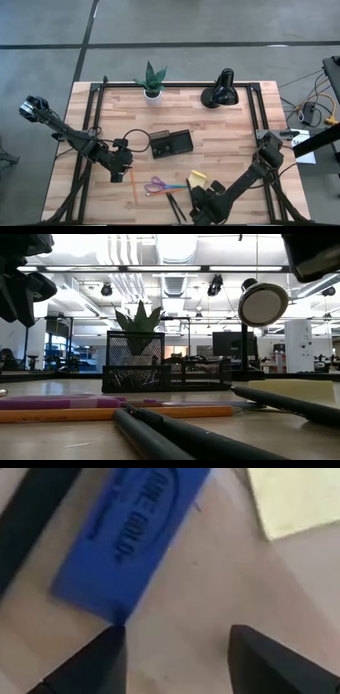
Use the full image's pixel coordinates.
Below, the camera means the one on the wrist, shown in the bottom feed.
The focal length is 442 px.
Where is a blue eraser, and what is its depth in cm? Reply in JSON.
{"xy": [137, 513], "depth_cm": 9.4}
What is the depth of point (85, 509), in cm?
9.7
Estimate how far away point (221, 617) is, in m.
0.102
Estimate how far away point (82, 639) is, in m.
0.100
